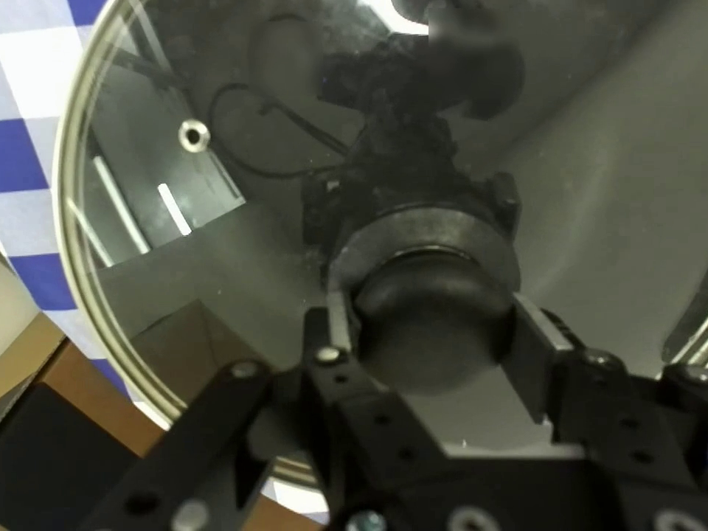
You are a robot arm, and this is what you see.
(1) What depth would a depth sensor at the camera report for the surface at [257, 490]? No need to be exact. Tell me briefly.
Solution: Close to 12 centimetres.
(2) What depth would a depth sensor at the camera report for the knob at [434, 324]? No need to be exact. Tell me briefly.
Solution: Close to 15 centimetres.
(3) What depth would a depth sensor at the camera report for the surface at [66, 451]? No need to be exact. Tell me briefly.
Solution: Close to 56 centimetres.
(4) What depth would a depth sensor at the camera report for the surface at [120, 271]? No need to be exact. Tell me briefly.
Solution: Close to 21 centimetres.
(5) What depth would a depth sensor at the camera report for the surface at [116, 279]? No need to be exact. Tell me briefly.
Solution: Close to 21 centimetres.
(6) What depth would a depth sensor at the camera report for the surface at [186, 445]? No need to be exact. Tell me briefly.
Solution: Close to 9 centimetres.
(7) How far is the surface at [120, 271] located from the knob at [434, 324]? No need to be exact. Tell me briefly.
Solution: About 13 centimetres, straight-line.
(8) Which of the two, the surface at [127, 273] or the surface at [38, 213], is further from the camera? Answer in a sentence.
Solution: The surface at [38, 213] is farther.
